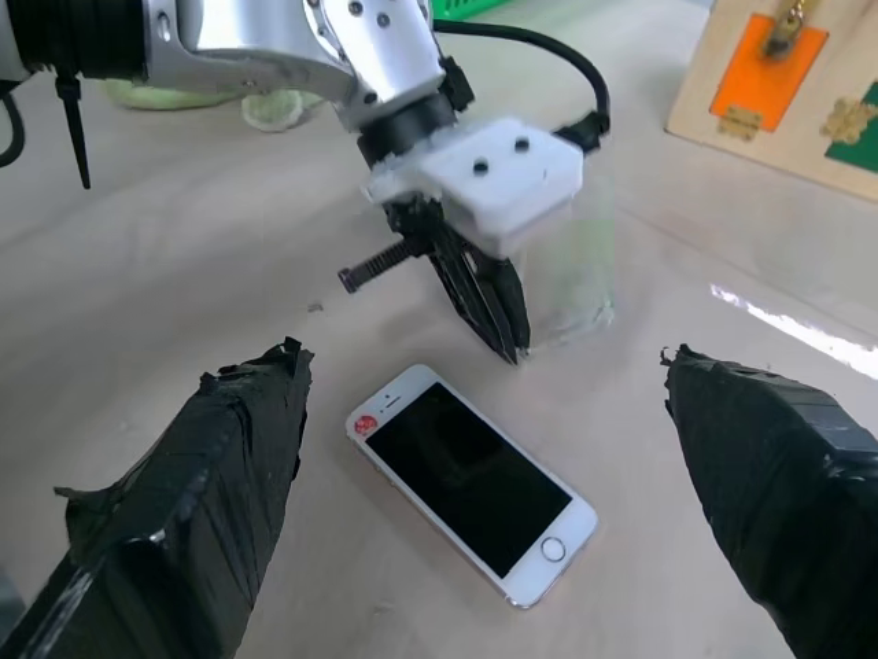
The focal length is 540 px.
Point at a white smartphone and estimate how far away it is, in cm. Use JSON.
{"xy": [519, 522], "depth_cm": 22.9}
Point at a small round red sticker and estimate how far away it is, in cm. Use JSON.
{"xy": [366, 424], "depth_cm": 26.1}
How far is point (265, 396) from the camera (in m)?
0.08
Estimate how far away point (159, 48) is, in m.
0.18
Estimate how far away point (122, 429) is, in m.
0.26
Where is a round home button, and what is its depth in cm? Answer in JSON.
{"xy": [553, 548], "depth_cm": 22.3}
